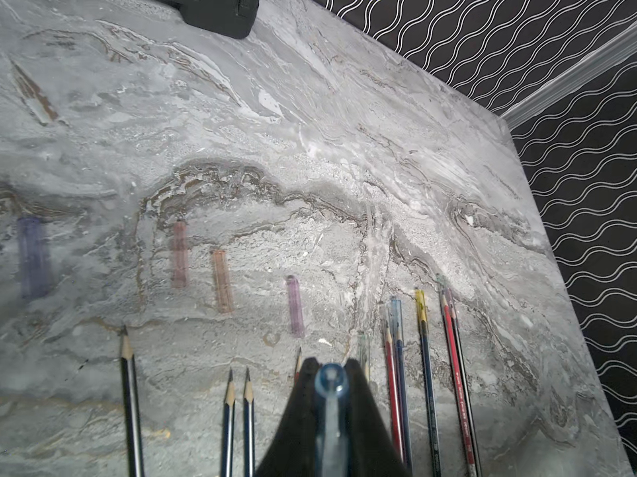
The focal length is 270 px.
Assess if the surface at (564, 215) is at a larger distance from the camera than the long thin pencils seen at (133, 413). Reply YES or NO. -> YES
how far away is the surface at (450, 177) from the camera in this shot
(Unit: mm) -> Close to 440 mm.
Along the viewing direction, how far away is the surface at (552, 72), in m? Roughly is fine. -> About 0.57 m.
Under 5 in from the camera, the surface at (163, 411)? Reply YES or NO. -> NO
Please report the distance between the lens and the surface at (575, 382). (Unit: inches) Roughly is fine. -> Roughly 17 in.
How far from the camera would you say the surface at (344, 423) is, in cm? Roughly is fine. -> About 7 cm.
